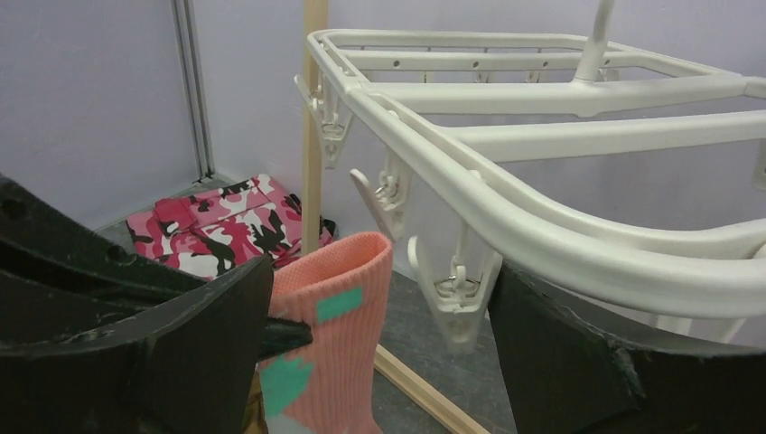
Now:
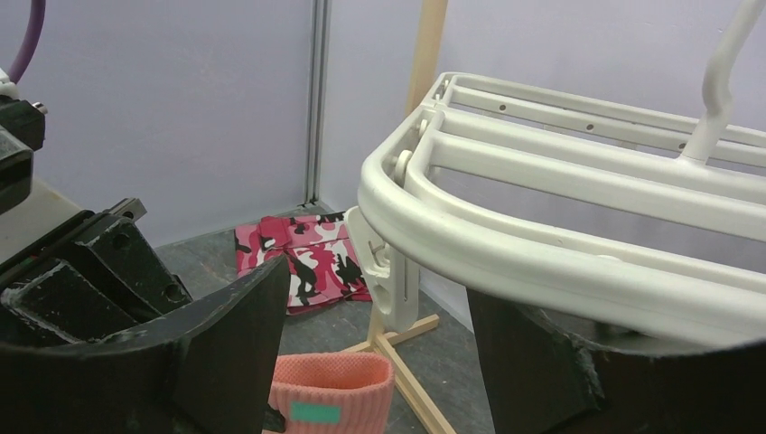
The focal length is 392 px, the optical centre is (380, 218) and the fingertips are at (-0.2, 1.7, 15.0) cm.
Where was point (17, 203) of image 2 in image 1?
out of view
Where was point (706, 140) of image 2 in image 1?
[593, 62]
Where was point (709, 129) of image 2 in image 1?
[595, 52]
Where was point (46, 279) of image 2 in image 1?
out of view
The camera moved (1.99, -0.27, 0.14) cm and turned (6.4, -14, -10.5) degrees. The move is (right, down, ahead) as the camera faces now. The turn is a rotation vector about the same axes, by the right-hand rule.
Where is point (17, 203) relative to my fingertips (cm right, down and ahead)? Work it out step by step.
Same point in image 1: out of view, so can't triangulate
Estimated depth: about 15.7 cm
Right of the camera: about -14.7 cm
Down from the camera: about -0.6 cm
From the fingertips = (right, down, depth) - fingertips = (-14.7, -0.6, 15.7) - (-0.2, 1.7, 15.0) = (-14.5, -2.3, 0.7) cm
Between the fingers? no
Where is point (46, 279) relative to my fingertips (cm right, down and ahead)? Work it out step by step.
Same point in image 1: out of view, so can't triangulate
Estimated depth: about 14.6 cm
Right of the camera: about -12.6 cm
Down from the camera: about 2.3 cm
From the fingertips = (right, down, depth) - fingertips = (-12.6, 2.3, 14.6) - (-0.2, 1.7, 15.0) = (-12.4, 0.6, -0.4) cm
Between the fingers? no
